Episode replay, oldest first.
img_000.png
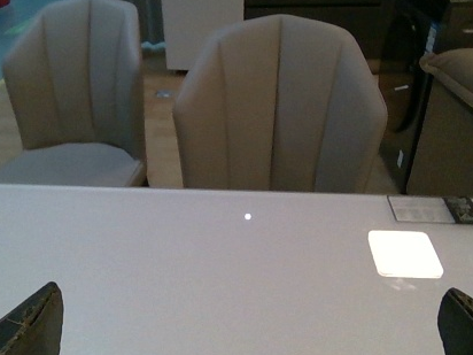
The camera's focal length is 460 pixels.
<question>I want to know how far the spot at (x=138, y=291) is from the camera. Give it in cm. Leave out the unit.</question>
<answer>59.2</answer>
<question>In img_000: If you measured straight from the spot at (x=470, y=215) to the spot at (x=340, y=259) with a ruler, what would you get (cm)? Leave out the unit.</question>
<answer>26.1</answer>
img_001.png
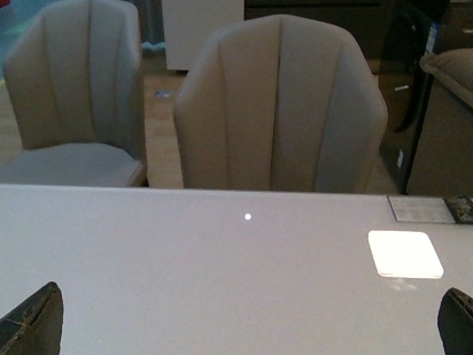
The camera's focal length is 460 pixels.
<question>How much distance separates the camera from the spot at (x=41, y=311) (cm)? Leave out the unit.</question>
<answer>8.5</answer>
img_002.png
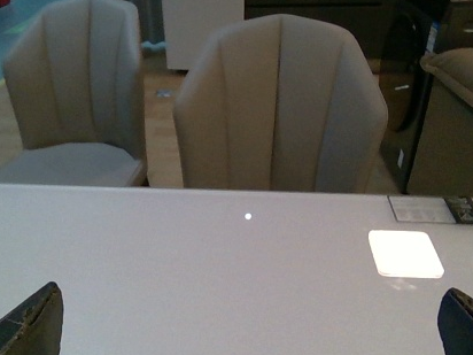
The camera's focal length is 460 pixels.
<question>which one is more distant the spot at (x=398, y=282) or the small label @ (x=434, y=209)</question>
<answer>small label @ (x=434, y=209)</answer>
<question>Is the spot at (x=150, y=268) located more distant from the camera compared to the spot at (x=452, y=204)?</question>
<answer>no</answer>
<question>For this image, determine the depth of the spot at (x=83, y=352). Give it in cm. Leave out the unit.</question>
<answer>50.2</answer>
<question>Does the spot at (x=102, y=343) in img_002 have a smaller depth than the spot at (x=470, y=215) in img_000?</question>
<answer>yes</answer>
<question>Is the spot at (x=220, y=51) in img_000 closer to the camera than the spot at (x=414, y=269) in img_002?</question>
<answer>no</answer>
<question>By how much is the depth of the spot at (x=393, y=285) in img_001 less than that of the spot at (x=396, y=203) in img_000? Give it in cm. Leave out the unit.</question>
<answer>18.4</answer>
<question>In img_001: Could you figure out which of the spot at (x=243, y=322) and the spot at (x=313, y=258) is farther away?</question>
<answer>spot at (x=313, y=258)</answer>
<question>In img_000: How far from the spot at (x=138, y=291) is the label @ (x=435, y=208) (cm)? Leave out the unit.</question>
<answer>51.3</answer>
